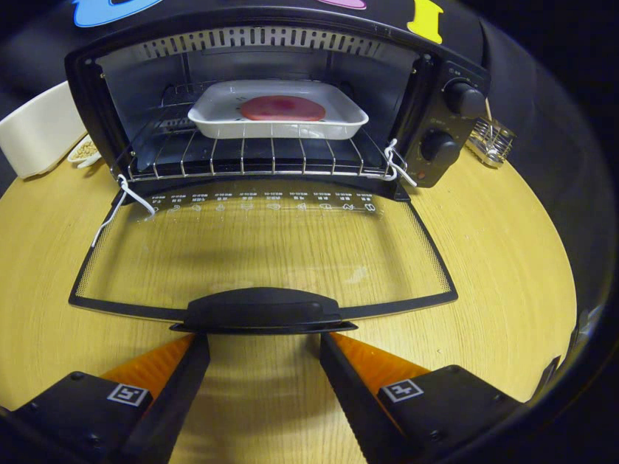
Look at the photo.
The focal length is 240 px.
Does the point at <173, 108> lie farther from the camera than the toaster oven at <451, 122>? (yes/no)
yes
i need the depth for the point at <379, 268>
20.3 cm
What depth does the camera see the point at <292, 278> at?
18.2 cm
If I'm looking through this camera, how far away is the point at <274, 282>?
17.7 cm
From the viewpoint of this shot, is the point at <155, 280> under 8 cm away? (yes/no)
no
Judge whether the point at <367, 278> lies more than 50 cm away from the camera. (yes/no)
no
